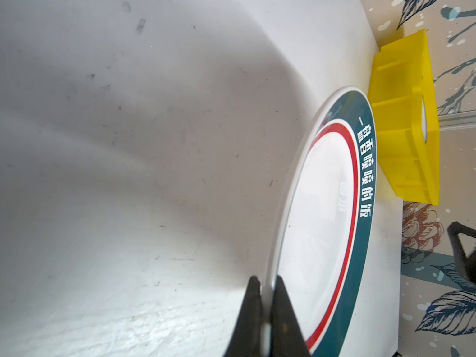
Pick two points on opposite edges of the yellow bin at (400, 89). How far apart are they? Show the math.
Real span ≈ 39.9 cm
Edges: (394, 41), (416, 201)
Span in the image = sqrt((416 - 394)^2 + (201 - 41)^2) = 162 px
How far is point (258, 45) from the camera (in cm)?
20.8
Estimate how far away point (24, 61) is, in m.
0.096
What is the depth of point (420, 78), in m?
0.380
